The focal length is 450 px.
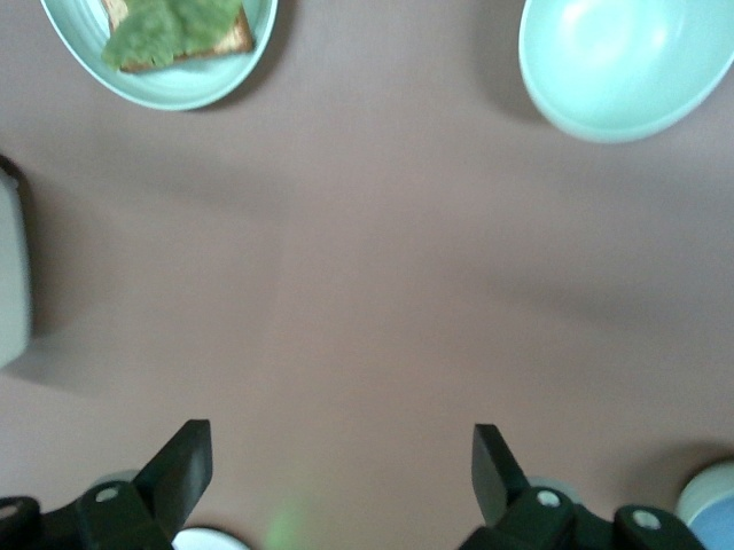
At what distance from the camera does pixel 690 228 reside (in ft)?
1.22

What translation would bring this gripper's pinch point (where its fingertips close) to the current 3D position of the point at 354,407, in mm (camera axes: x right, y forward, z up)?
(-7, 336, -81)

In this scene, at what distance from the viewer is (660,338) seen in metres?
0.42

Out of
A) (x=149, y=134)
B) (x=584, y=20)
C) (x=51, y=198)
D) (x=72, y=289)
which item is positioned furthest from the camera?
(x=72, y=289)

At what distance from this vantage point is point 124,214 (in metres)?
0.45

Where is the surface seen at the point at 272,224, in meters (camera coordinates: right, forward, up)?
(-0.094, 0.426, 0.054)

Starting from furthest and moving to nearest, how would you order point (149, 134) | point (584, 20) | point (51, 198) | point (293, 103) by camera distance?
point (51, 198) > point (149, 134) > point (293, 103) > point (584, 20)

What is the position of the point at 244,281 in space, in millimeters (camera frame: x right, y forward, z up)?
(-129, 456, -1)

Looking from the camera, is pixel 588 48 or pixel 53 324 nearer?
pixel 588 48

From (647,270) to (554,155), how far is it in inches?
5.37

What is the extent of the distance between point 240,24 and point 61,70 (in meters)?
0.19

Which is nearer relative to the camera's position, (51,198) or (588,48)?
(588,48)

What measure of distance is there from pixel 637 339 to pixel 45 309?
63.7cm

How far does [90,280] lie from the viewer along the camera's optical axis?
485 mm

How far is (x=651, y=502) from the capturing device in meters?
0.49

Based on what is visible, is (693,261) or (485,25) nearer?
(485,25)

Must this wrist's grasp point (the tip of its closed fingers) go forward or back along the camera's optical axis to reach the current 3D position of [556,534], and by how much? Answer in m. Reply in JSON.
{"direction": "back", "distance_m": 0.072}

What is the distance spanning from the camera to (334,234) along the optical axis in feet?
1.38

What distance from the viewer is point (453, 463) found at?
512 millimetres

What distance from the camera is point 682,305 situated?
0.40 m

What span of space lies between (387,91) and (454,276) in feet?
0.58

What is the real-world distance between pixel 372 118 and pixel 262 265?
178 millimetres

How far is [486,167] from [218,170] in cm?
24.3

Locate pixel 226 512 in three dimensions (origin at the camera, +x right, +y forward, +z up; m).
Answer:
(-0.198, 0.607, -0.321)

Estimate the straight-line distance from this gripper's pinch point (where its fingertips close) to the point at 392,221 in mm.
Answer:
271

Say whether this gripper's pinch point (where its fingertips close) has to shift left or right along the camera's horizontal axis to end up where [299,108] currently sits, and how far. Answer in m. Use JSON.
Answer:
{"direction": "left", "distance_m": 0.050}

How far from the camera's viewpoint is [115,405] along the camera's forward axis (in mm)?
556
